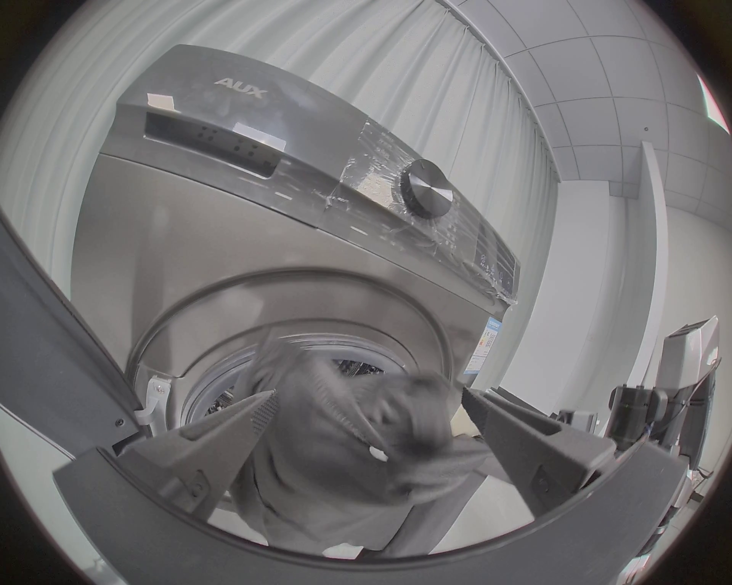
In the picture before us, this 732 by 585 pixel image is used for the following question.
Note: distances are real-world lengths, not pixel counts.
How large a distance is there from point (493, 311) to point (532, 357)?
2.291 m

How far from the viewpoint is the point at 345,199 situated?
0.152m

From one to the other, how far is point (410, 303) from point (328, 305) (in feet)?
0.309

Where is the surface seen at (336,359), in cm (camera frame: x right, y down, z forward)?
(-3.0, 6.9, 19.6)

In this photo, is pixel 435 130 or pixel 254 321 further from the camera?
pixel 435 130

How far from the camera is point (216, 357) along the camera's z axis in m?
0.147

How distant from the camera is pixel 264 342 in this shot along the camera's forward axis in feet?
0.541

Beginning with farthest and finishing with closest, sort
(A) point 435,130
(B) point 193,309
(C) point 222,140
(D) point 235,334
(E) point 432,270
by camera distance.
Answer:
(A) point 435,130 > (E) point 432,270 > (D) point 235,334 > (B) point 193,309 > (C) point 222,140

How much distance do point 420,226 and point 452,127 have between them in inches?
43.61

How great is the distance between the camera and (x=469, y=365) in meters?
0.316

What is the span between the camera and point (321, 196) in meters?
0.144

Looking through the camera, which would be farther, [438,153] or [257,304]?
[438,153]

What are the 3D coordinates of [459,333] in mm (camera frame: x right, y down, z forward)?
(140, 62, 275)

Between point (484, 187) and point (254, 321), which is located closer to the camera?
point (254, 321)

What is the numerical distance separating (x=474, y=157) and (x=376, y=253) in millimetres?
1223

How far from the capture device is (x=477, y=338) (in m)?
0.304

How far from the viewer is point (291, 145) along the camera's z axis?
118 mm

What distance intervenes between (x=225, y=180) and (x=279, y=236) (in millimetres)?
59

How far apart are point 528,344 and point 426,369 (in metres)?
2.366

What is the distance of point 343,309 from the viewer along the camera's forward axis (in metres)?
0.191

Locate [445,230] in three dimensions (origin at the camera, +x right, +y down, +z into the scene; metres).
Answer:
(0.089, -0.069, 0.205)

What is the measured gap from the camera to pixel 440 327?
253 mm

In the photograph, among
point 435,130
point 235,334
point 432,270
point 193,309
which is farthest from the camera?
point 435,130
